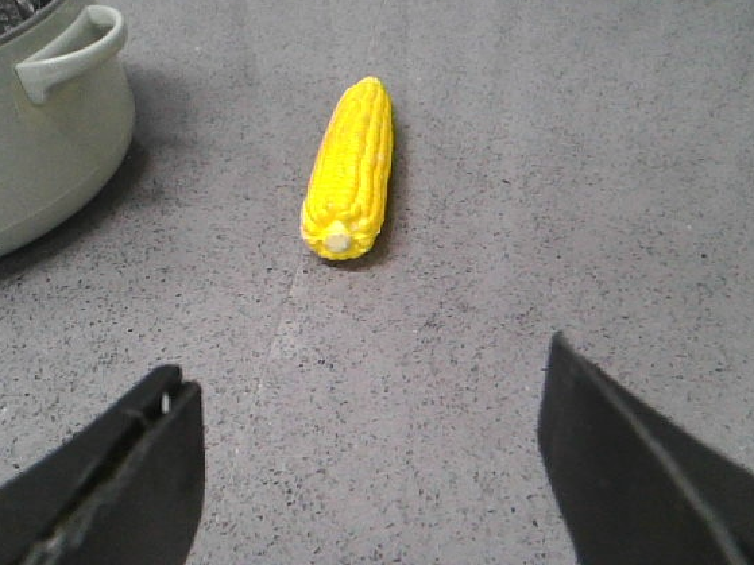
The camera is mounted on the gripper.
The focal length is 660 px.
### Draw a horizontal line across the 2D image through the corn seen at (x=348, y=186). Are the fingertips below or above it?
Below.

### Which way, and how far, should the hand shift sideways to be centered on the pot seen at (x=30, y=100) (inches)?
7 in left.

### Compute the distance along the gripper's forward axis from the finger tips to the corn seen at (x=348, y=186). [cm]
Approx. 27 cm.

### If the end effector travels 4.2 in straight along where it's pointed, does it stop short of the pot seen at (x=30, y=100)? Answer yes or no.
Yes.

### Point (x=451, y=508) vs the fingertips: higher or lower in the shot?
Lower.

